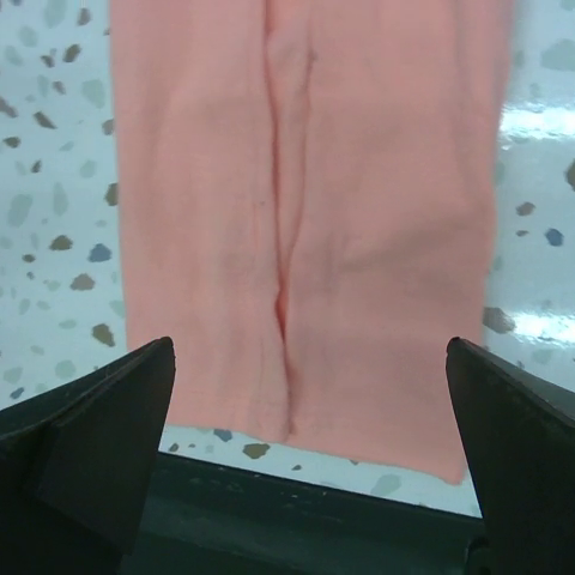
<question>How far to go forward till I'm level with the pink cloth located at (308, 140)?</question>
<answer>Approximately 0.153 m</answer>
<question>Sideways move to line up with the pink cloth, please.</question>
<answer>Left by 0.002 m</answer>
